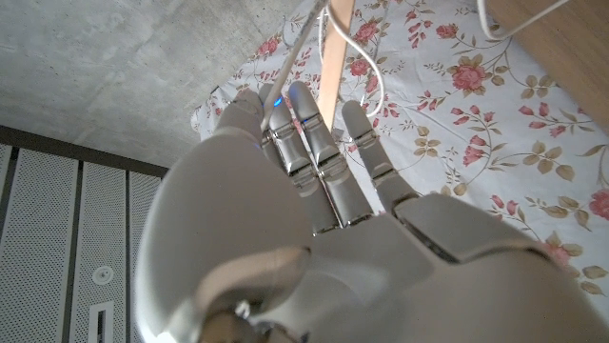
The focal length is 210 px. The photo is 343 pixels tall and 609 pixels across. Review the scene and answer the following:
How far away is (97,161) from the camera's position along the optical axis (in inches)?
44.25

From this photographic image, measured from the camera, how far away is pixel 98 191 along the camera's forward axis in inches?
42.55

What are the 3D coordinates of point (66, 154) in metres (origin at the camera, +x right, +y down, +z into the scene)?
(-1.130, -0.097, 1.025)

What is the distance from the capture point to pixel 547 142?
0.364m

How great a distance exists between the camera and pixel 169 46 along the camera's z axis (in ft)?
2.714

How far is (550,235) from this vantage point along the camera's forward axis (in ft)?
1.100

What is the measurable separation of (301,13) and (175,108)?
0.744m

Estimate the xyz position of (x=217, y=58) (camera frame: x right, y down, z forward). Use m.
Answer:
(-0.361, -0.474, 0.927)

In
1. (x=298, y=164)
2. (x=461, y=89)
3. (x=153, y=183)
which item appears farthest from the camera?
(x=153, y=183)

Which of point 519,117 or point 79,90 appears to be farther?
point 79,90

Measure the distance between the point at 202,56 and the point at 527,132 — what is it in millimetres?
1050

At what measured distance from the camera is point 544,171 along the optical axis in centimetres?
35.7

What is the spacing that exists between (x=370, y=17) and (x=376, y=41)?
0.270 feet

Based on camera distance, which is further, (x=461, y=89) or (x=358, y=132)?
(x=461, y=89)

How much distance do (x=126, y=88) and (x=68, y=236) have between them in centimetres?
64.8

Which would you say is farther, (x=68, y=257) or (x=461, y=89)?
(x=68, y=257)

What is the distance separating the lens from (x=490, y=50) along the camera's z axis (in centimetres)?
43.6

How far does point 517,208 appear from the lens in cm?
36.1

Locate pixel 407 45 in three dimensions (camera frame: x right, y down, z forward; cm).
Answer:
(26.7, -30.0, 52.6)

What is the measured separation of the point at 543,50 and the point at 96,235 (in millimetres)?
1590

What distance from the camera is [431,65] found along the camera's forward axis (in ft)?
1.598

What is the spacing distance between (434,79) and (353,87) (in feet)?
0.608

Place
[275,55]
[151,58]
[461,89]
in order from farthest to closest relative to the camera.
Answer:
[151,58] → [275,55] → [461,89]
